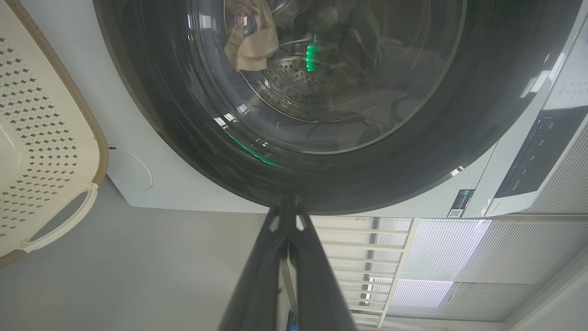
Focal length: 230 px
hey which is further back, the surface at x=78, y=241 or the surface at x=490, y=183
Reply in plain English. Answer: It would be the surface at x=78, y=241.
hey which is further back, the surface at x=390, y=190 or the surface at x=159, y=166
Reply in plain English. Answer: It would be the surface at x=159, y=166.
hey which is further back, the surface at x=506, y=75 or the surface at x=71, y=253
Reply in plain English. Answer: It would be the surface at x=71, y=253.
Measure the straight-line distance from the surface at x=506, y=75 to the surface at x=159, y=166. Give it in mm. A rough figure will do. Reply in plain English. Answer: 507 mm
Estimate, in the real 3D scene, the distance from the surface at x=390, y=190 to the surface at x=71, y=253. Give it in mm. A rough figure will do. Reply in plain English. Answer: I get 544 mm.
